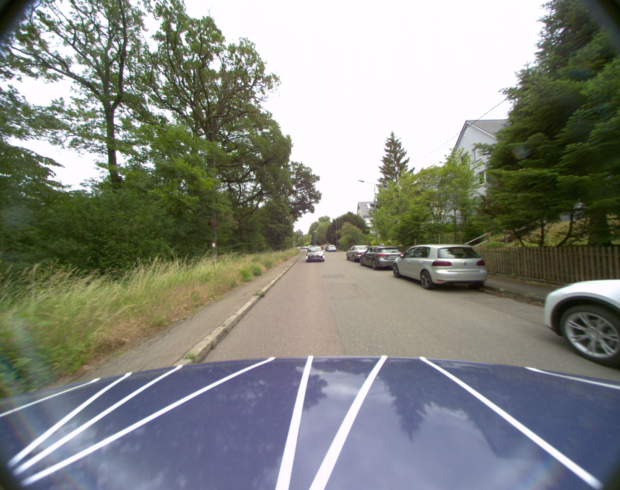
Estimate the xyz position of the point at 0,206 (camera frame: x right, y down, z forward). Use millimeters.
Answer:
(-19413, -2560, 13609)

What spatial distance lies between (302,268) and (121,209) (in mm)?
10442

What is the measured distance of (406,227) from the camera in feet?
53.7

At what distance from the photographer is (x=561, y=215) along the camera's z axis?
5.38 meters

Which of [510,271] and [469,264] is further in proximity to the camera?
[510,271]

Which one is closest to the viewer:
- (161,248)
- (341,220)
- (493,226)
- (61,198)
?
(493,226)

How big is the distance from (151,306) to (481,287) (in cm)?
875

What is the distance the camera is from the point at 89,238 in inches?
333

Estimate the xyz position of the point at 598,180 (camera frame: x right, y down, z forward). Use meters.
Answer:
(6.59, -1.54, 5.00)

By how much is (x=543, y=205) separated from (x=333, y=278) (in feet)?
25.4

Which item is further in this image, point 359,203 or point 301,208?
point 359,203

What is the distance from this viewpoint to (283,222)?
122 ft

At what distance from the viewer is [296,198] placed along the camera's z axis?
44.0m

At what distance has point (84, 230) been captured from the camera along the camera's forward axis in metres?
9.59

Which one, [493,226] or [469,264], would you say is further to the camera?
[493,226]

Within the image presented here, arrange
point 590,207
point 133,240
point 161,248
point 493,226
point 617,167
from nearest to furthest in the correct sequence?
point 617,167 < point 590,207 < point 493,226 < point 133,240 < point 161,248

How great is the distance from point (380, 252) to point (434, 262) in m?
5.68

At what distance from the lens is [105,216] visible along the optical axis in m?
9.27

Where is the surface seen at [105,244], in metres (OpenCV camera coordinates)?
(-8.33, -0.11, 8.81)

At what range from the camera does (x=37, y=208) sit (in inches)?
580

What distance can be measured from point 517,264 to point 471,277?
2642 millimetres

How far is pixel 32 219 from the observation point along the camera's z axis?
13.1 meters

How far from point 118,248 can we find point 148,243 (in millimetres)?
1277
